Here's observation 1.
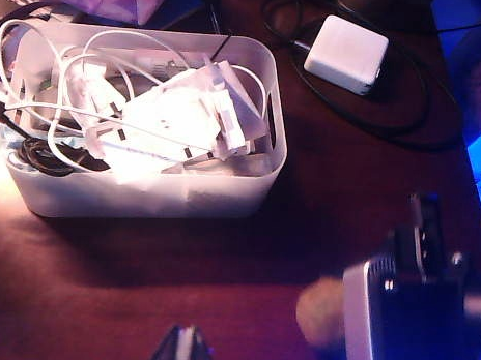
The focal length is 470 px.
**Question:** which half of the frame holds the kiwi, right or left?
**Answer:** right

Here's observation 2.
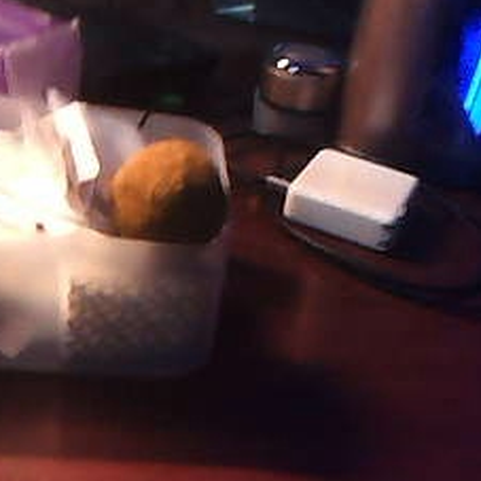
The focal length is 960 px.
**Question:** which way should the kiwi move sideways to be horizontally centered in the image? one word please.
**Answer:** right

